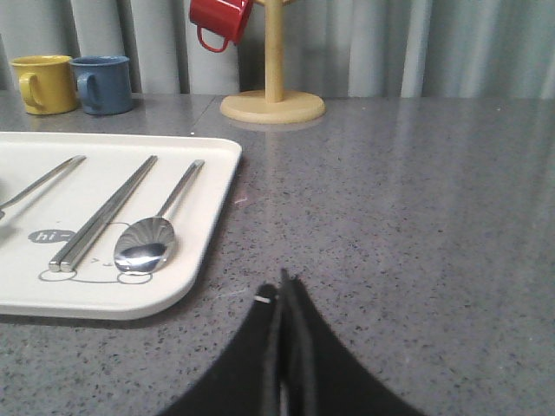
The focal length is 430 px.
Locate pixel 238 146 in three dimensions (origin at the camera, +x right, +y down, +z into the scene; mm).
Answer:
(-37, -51, 428)

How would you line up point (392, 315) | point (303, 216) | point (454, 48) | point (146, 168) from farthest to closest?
point (454, 48) → point (146, 168) → point (303, 216) → point (392, 315)

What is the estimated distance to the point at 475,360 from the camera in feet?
0.668

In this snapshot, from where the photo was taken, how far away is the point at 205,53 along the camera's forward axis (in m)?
0.672

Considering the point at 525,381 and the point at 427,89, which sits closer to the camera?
the point at 525,381

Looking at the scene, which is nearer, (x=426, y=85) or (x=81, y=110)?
(x=81, y=110)

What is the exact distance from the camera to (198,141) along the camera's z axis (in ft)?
1.468

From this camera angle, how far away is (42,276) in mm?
259

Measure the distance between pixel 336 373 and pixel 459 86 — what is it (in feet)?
2.282

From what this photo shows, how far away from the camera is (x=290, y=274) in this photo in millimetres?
262

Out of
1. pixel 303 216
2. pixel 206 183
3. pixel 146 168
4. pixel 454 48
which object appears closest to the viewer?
pixel 303 216

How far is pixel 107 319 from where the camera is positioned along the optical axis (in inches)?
8.55

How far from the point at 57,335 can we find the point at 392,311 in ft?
0.571

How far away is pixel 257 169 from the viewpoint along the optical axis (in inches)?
16.19

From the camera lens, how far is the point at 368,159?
0.437m

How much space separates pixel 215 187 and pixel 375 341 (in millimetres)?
204

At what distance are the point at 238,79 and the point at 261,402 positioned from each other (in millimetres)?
658

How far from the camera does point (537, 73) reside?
654mm

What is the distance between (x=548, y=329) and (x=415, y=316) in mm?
66

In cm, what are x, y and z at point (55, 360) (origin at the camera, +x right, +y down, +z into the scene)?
(-10.3, 7.6, 20.2)

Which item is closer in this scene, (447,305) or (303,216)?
(447,305)

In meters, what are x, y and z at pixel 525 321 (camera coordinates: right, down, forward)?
(0.132, 0.065, 0.227)
